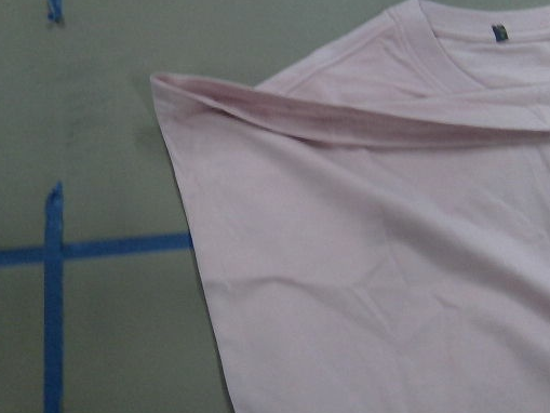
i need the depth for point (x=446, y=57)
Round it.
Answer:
About 32 cm.
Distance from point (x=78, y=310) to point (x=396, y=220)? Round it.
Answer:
About 18 cm.
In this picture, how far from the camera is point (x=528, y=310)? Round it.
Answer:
About 29 cm.
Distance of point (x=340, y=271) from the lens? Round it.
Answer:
About 28 cm.
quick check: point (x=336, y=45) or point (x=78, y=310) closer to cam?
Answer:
Point (x=78, y=310).
